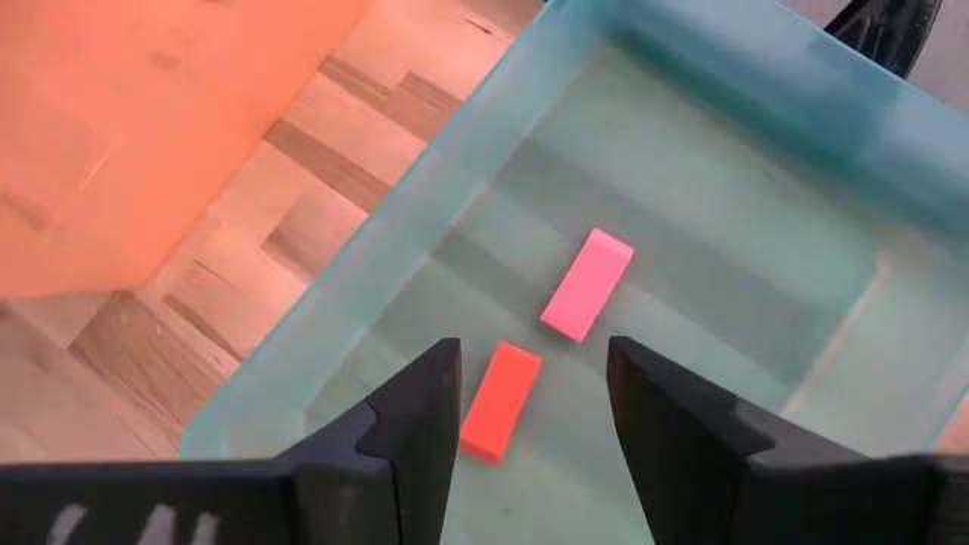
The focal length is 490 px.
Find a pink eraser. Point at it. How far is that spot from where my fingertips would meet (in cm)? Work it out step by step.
Where the fingertips would meet: pixel (542, 357), depth ≈ 10.9 cm
Pink eraser: pixel (588, 283), depth ≈ 21.9 cm
Ahead = object depth - fingertip depth = 21.9 - 10.9 = 11.0 cm
Right of the fingertips ≈ 3.1 cm
Down from the fingertips ≈ -1.4 cm
Distance = √(ahead² + right² + down²) = √(11.0² + 3.1² + (-1.4)²) = 11.5 cm
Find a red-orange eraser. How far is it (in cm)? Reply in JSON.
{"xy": [500, 400], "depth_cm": 21.0}
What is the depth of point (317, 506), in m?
0.038
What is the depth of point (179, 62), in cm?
25.1
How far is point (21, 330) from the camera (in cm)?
23.0
